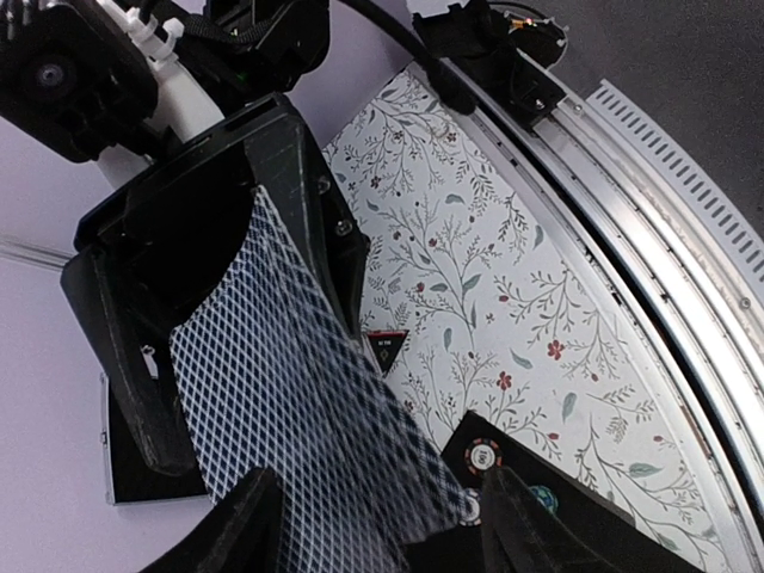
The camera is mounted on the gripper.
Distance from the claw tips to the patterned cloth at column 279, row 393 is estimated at 3.6 cm.
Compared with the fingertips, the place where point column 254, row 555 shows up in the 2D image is lower.
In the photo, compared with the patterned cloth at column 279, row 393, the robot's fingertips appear lower.
